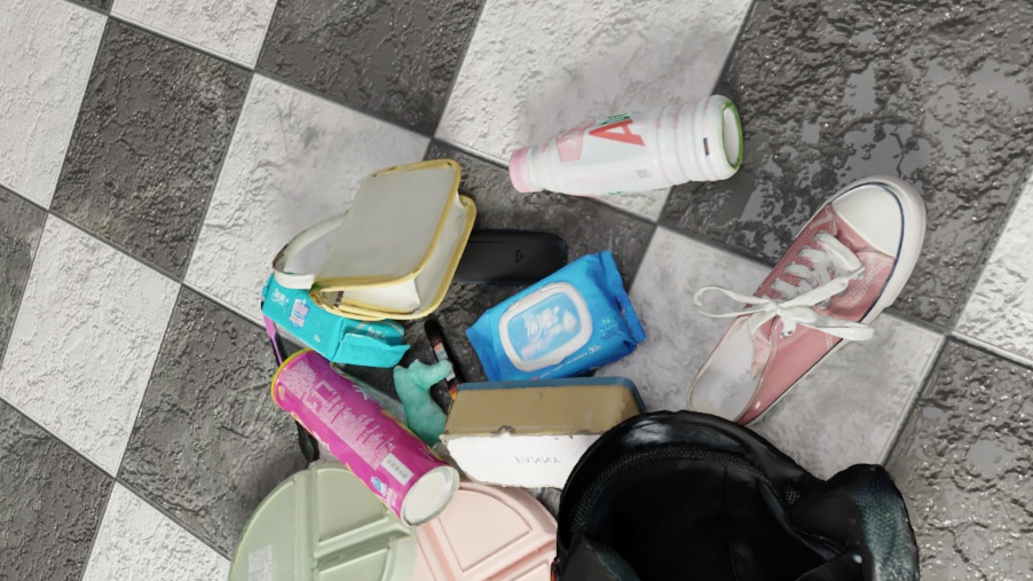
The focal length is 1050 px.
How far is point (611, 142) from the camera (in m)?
0.866
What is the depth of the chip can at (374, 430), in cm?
101.0
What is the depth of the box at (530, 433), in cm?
90.7
